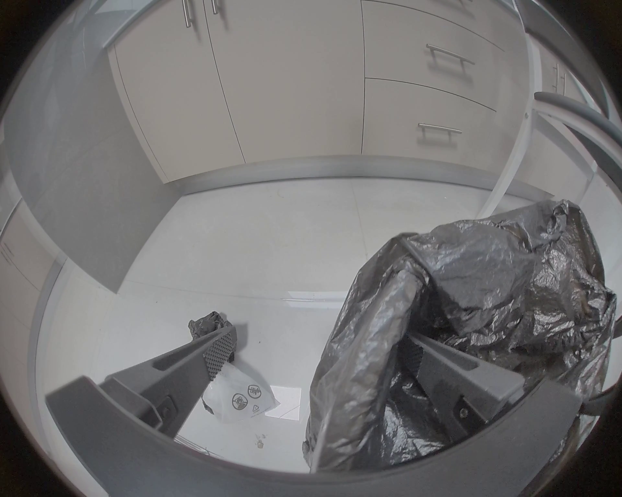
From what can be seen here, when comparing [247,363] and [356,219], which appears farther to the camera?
[356,219]

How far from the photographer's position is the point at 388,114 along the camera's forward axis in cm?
35.5

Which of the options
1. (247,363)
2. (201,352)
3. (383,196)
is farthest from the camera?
(383,196)

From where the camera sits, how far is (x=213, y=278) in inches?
14.34

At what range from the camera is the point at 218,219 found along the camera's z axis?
0.503 meters

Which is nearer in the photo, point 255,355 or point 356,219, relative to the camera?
point 255,355

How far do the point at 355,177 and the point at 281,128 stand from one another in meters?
0.315

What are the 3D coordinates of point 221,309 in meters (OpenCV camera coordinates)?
(-0.189, 0.127, 0.315)

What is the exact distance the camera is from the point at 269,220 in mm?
473

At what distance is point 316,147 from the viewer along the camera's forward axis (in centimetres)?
45.6

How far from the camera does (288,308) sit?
31.0cm

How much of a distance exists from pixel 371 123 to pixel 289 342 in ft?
1.865

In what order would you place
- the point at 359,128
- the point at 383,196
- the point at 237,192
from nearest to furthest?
the point at 359,128 < the point at 383,196 < the point at 237,192

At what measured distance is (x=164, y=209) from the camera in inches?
22.30

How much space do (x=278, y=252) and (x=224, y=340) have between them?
32.4cm

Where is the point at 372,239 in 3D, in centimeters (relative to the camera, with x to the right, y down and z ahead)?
(14.9, -2.3, 39.6)

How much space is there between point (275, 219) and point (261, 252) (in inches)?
4.74

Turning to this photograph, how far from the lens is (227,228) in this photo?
0.471m

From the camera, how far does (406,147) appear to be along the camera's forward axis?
1.395 ft

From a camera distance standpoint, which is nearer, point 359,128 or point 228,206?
point 359,128

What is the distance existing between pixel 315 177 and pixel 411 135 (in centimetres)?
36.0

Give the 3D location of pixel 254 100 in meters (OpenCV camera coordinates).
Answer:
(-0.154, -0.403, 0.345)

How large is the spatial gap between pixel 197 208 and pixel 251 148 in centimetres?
31.8
